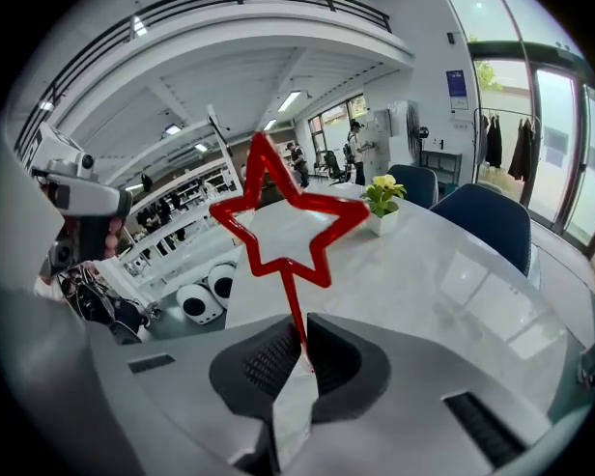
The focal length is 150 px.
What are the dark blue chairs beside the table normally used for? They are used for sitting on.
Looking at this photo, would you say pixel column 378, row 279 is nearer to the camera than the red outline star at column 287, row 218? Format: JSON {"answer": true}
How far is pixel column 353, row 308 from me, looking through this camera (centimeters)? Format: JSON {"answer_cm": 25.4}
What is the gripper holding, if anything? A red star outline on a stick
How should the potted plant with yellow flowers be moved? Keep it upright, gripping the pot
